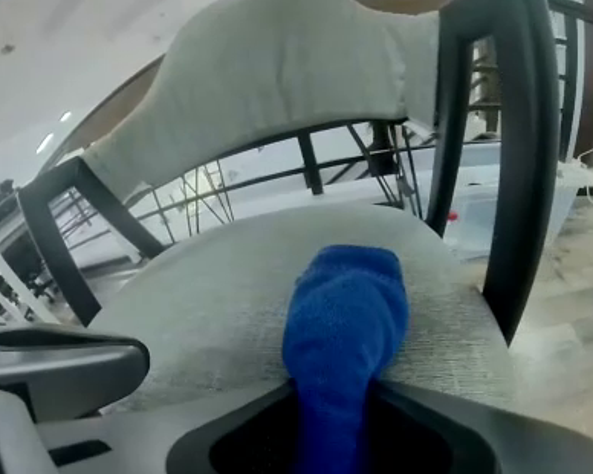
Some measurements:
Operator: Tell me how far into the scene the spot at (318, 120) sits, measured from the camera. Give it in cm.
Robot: 34.5 cm
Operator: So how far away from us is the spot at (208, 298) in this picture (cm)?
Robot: 20.0 cm
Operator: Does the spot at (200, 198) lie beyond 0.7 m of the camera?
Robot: yes
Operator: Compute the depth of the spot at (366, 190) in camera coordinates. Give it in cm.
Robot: 113.1 cm
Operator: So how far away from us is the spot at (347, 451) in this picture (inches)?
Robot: 2.6 in
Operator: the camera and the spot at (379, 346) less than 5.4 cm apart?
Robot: no
